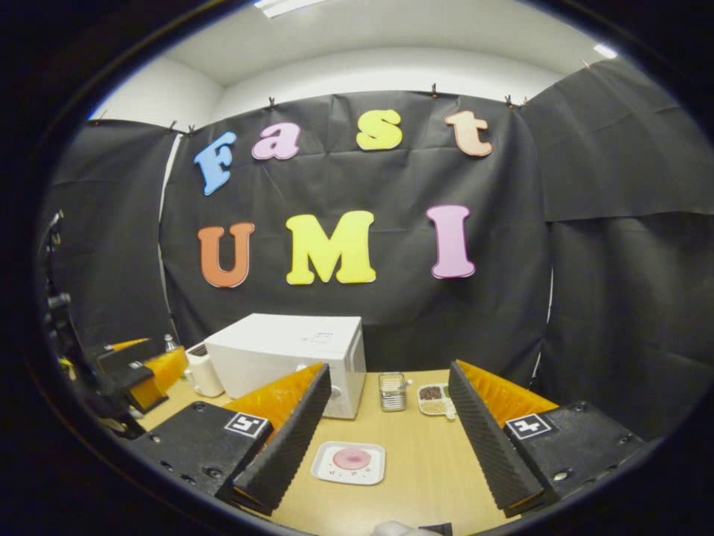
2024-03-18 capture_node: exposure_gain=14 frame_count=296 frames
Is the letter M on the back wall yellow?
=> Yes, it's yellow.
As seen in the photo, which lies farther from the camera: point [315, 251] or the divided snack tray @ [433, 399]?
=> Point [315, 251]
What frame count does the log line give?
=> 296 frames
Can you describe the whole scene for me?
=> A wide-angle view shows a pale wooden table with a white box-shaped appliance, a small white tray holding something pink, and a few small containers. Black gripper jaws with orange parts reach in from both sides. Behind the table, black sheets hang on the walls with big colourful letters on them.
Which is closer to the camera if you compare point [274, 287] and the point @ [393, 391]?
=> The point @ [393, 391]
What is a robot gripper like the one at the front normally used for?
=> Grasping and moving objects.
